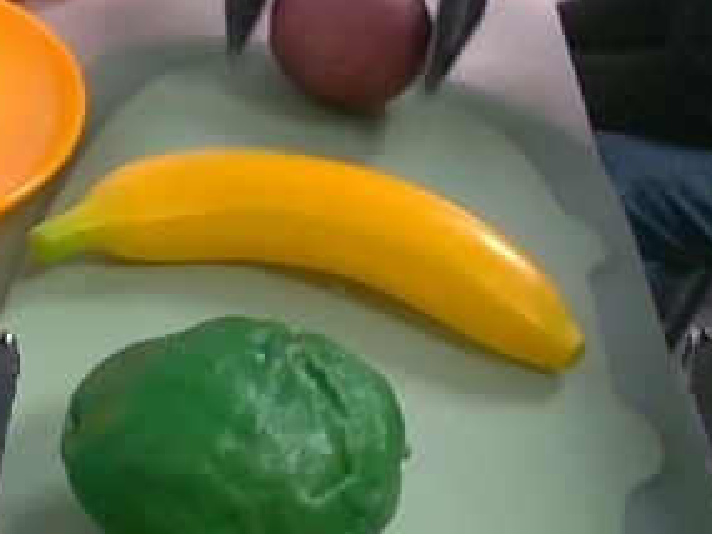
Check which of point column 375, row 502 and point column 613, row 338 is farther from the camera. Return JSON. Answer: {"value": "point column 613, row 338"}
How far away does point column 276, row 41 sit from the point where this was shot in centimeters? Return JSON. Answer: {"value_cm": 38.4}
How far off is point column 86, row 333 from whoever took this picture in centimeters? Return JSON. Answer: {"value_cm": 25.8}
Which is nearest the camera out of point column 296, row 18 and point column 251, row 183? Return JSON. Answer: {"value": "point column 251, row 183"}
